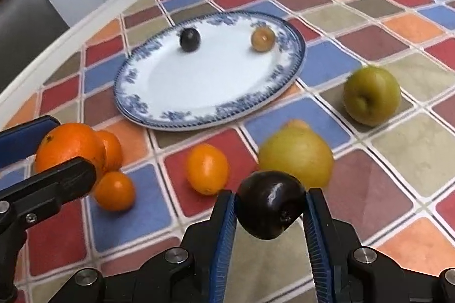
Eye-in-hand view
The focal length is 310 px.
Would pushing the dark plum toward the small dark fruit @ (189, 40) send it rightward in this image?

no

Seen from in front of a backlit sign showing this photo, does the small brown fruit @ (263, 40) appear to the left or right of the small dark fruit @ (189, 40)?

right

